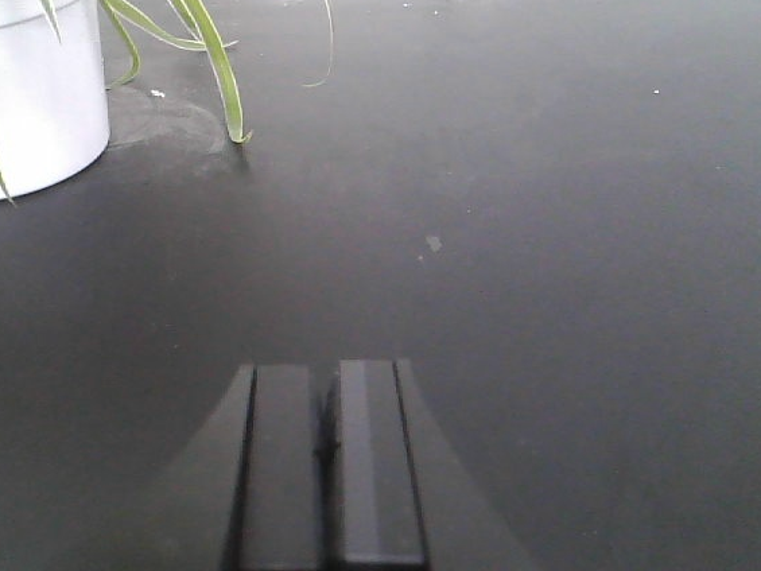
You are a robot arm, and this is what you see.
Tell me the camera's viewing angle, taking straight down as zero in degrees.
49
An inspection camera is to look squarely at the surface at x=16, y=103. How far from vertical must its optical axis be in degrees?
83
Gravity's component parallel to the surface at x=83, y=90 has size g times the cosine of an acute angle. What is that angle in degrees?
8
